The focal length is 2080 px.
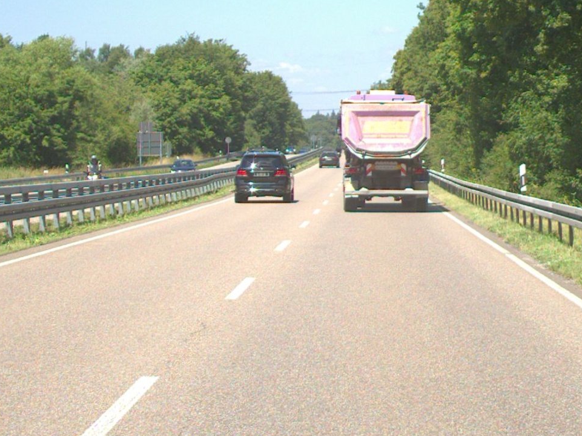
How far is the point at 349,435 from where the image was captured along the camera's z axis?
11.3m

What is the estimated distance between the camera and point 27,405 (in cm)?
1263

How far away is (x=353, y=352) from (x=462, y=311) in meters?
4.32

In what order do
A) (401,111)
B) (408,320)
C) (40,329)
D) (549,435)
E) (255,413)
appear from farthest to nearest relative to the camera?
(401,111)
(408,320)
(40,329)
(255,413)
(549,435)

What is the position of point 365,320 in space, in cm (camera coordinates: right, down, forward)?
(69, 95, 1929)

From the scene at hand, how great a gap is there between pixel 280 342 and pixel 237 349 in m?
0.81

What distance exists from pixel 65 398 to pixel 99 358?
2426 millimetres

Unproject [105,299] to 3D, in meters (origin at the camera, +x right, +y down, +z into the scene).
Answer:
(-1.93, 0.84, 21.69)

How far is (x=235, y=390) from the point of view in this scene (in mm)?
13539

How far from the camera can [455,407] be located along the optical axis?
12631 mm

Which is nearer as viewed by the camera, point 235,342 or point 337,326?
point 235,342

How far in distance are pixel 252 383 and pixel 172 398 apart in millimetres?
1035

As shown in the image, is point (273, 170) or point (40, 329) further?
point (273, 170)

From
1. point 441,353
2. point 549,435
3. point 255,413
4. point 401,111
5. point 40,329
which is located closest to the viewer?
point 549,435

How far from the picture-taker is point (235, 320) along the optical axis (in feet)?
62.8

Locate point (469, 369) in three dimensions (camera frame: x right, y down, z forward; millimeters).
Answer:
(1278, 1080, 14890)

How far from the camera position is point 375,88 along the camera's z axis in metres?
67.3

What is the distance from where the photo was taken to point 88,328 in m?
18.1

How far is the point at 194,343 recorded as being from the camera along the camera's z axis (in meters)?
16.8

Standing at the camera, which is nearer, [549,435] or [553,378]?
[549,435]

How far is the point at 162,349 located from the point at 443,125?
4203 centimetres

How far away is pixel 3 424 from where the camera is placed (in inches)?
459

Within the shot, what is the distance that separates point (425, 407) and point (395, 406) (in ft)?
0.61
